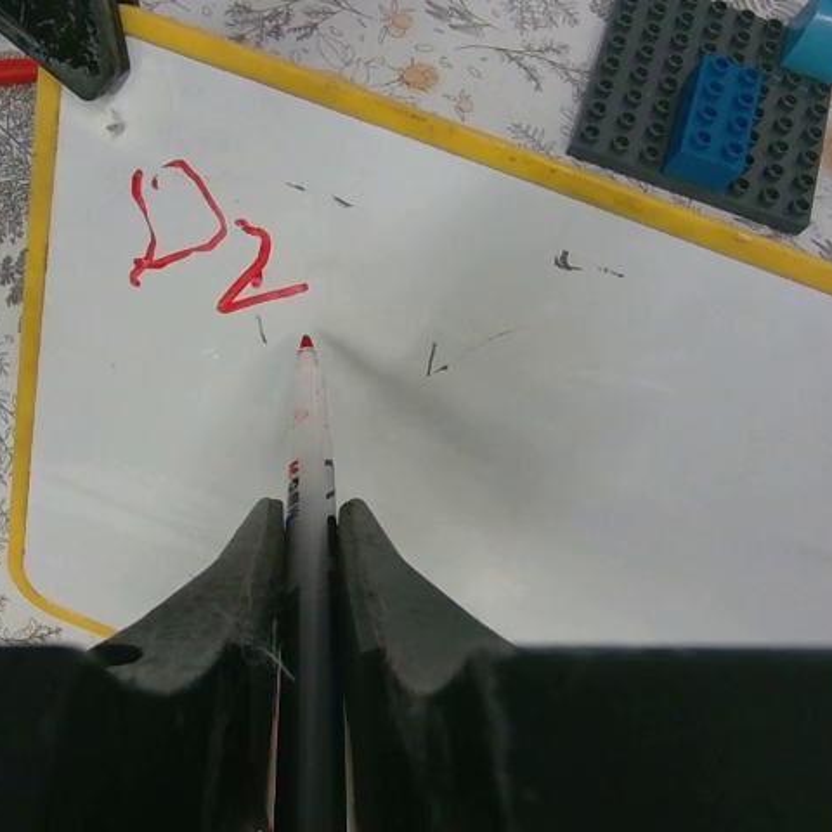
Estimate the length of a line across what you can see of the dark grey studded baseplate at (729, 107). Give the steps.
Actual size: about 12.4 cm
Edge pixels: (597, 61), (821, 140)
Apparent size = sqrt((821 - 597)^2 + (140 - 61)^2) = 238 px
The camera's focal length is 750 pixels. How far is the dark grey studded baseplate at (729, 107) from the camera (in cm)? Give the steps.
Depth = focal length * actual size / apparent size = 750 * 12.4 / 238 = 39.1 cm
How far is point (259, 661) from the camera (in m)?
0.08
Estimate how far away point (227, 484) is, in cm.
22.9
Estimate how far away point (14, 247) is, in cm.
35.5
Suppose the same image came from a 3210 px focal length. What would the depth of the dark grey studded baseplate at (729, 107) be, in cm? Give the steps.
Depth = focal length * actual size / apparent size = 3210 * 12.4 / 238 = 167.2 cm
